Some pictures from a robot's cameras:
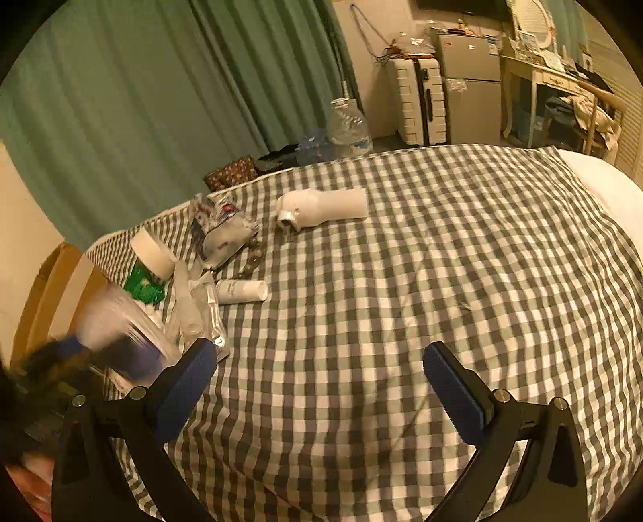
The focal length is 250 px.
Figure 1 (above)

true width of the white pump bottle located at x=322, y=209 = 3.5 cm
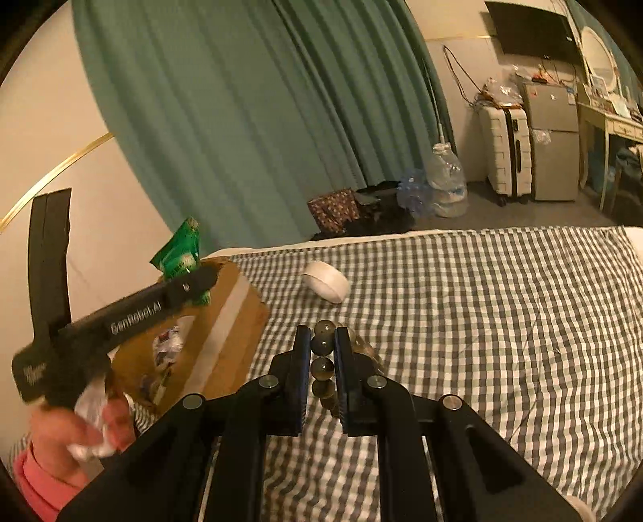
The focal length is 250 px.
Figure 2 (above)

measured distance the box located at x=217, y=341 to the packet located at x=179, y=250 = 16.2 cm
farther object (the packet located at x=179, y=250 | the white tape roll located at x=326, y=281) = the white tape roll
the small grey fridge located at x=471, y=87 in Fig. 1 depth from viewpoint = 92.8 cm
